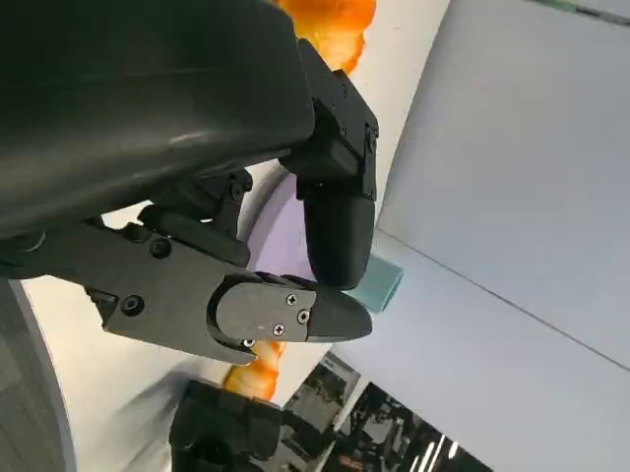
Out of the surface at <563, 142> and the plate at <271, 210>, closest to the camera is the plate at <271, 210>.
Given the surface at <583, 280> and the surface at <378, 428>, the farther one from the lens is the surface at <378, 428>.
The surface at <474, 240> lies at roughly 61 centimeters from the camera.
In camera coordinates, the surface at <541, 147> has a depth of 51 centimeters.
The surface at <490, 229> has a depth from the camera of 59 centimeters.
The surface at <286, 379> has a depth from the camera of 74 centimeters.
